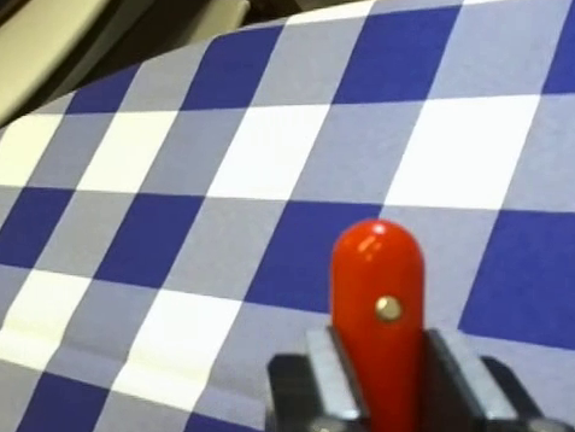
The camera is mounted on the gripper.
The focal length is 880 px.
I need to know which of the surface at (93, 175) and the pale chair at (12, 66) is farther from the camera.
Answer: the pale chair at (12, 66)
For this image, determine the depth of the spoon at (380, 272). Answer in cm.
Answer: around 16.9 centimetres
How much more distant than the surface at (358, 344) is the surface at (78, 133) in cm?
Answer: around 26.2 centimetres
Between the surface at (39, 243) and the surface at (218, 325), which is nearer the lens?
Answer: the surface at (218, 325)
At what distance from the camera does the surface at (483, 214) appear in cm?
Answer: around 28.2 centimetres
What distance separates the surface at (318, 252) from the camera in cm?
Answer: around 30.7 centimetres
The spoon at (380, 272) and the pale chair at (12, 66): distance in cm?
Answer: around 79.6 centimetres
